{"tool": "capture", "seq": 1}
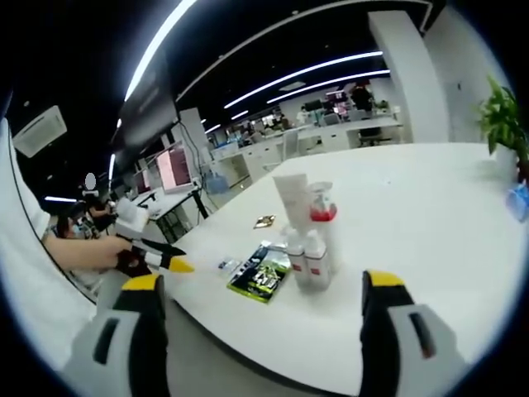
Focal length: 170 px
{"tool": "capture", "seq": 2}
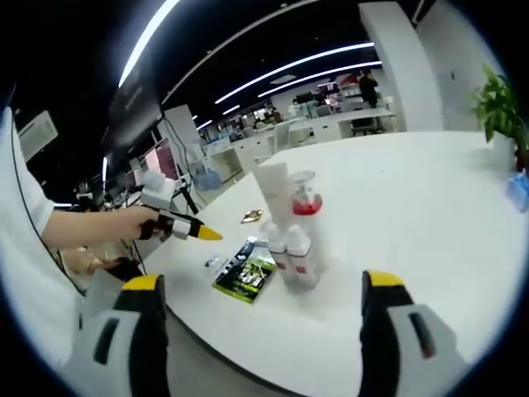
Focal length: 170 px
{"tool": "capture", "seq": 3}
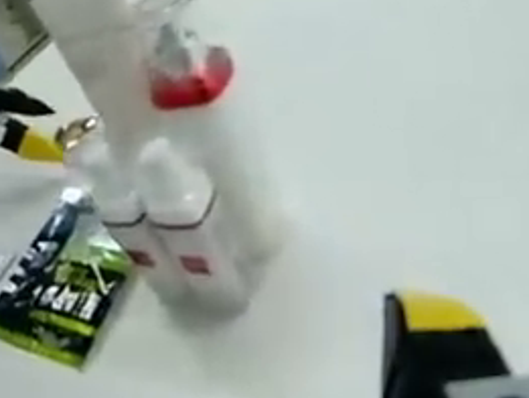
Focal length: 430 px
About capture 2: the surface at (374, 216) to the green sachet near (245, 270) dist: 0.298 m
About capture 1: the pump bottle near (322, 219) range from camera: 0.244 m
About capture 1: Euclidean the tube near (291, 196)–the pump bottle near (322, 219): 0.063 m
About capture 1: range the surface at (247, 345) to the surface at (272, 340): 0.040 m
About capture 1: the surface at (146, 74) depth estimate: 0.511 m
